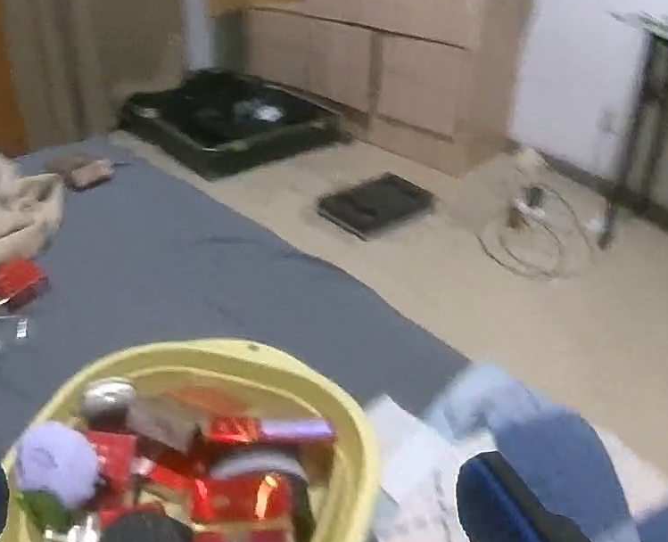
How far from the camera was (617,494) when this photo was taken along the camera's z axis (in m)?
0.338

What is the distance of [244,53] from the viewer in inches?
106.84

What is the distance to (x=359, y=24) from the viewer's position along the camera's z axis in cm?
219.3

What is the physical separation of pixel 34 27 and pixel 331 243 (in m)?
1.426

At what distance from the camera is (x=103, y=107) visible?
2.264 m

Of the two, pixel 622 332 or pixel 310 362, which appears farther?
pixel 622 332

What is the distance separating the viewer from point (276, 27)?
2.479 metres

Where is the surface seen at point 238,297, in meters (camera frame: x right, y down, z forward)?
(-0.088, 0.024, 0.520)

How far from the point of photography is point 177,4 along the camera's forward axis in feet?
7.614

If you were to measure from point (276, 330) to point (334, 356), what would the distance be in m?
0.060

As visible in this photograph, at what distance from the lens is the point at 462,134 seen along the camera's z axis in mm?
2156

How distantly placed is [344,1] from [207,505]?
2265 millimetres

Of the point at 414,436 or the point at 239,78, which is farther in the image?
the point at 239,78

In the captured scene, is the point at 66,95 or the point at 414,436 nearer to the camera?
the point at 414,436

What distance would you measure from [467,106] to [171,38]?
1.368 meters

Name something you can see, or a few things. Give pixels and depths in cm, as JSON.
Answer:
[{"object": "purple plush toy", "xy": [57, 461], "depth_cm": 29.6}]

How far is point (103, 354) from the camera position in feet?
1.501

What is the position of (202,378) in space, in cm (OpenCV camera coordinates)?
(-9.4, 7.8, 39.8)
